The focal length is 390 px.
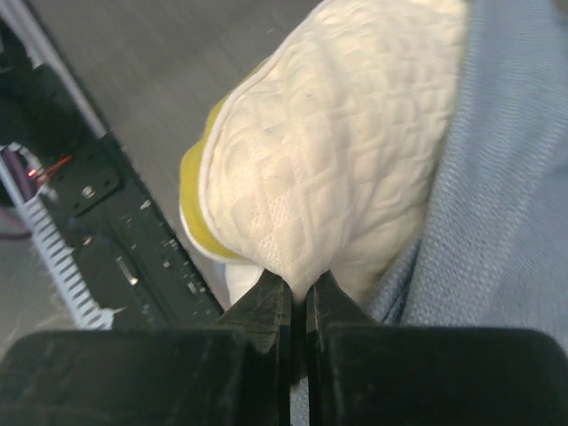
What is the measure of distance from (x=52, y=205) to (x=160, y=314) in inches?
7.10

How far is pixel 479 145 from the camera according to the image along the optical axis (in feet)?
0.548

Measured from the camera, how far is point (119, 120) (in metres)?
0.458

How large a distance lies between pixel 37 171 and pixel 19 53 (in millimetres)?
151

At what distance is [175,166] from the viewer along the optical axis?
431 millimetres

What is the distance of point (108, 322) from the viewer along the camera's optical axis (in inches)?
15.63

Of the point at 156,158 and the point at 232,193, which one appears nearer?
the point at 232,193

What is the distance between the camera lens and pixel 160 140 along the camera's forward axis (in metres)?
0.442

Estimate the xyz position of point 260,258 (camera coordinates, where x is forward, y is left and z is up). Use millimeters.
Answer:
(115, 7, -14)

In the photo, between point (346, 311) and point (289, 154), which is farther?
point (289, 154)

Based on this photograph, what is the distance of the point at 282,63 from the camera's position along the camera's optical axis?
14.5cm

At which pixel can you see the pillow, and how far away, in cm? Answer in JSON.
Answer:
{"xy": [327, 159], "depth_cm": 12.2}

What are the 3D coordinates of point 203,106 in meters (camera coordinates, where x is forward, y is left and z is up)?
(0.443, 0.090, 0.120)

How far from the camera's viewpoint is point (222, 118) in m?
0.133

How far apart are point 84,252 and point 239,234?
364mm

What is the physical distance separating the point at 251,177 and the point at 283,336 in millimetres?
58

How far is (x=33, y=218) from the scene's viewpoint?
44.3 centimetres

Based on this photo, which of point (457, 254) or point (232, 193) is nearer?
point (232, 193)
